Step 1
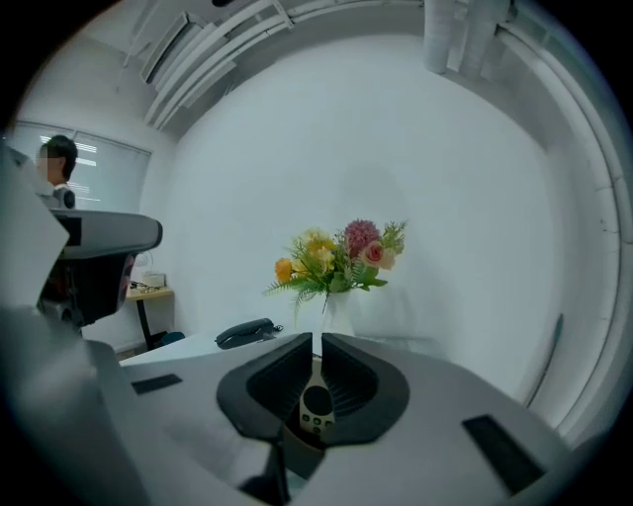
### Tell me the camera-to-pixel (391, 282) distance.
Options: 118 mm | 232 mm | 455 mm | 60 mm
455 mm

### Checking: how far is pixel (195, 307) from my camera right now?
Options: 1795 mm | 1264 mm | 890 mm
890 mm

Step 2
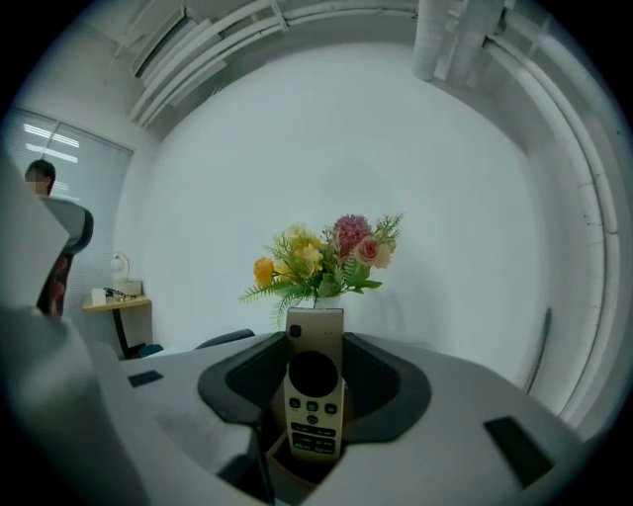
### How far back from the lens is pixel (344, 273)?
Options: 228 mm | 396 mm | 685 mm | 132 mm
228 mm

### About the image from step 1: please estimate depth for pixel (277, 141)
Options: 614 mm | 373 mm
614 mm

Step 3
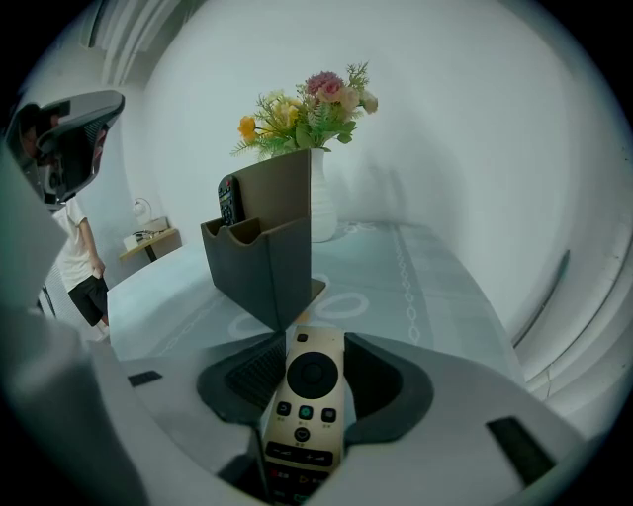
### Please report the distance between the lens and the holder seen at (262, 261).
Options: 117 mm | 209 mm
117 mm

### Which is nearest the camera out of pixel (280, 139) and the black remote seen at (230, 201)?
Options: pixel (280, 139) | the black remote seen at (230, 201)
the black remote seen at (230, 201)

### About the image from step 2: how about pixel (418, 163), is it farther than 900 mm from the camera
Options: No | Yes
No

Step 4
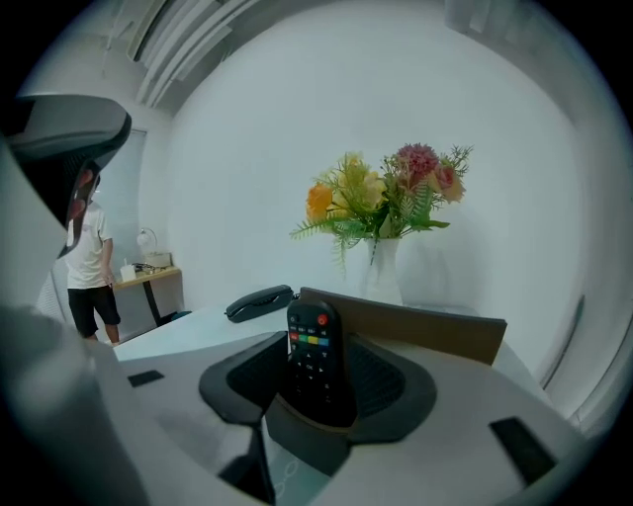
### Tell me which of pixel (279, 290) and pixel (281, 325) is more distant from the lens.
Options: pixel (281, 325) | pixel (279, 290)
pixel (279, 290)

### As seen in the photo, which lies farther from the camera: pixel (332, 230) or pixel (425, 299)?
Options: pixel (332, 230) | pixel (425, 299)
pixel (425, 299)

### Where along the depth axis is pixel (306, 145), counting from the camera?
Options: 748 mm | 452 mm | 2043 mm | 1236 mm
452 mm

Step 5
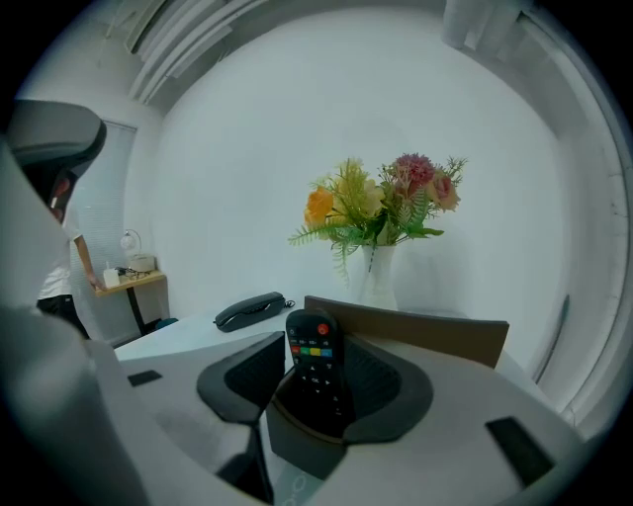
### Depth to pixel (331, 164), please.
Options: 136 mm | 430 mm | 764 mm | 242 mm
430 mm

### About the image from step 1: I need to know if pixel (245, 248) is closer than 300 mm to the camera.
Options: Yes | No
No

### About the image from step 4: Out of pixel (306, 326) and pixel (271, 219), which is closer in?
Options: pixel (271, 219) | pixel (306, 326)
pixel (306, 326)

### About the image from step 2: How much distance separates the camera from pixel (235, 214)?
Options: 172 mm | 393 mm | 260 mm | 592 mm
592 mm

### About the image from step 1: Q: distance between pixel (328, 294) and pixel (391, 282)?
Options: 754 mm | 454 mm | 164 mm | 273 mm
273 mm

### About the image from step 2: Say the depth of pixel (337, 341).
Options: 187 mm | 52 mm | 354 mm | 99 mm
99 mm

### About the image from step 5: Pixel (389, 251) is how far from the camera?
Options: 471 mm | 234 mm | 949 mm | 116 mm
234 mm

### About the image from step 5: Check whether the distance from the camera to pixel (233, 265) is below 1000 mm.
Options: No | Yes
Yes

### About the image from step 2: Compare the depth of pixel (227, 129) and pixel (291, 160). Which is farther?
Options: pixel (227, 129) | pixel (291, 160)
pixel (227, 129)

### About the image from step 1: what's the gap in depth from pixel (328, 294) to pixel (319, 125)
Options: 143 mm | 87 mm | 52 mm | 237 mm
237 mm

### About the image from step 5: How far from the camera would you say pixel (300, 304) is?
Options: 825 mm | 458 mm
458 mm

